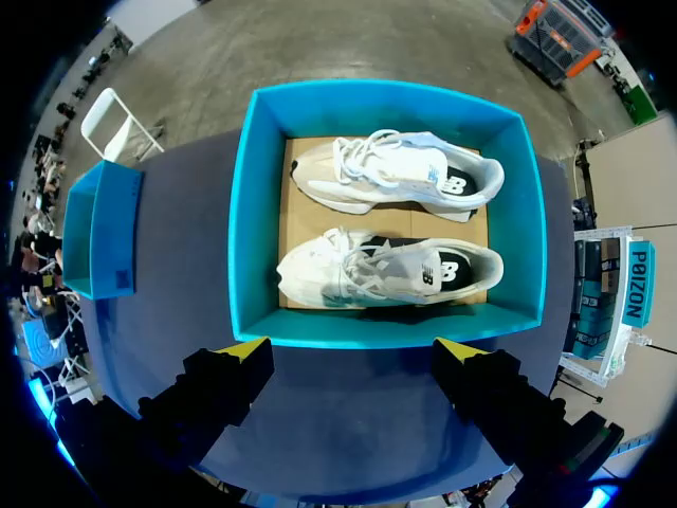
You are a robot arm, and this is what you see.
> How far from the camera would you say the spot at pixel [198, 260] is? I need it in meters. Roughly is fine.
Maybe 0.34 m.
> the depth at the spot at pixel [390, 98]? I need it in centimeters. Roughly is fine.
23 cm, roughly.
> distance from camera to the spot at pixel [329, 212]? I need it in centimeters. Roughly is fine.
Maybe 34 cm.
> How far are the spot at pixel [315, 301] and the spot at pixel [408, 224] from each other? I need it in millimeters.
My estimate is 182 mm.
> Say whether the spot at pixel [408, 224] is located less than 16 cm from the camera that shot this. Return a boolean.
False
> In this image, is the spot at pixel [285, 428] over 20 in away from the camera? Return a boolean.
False
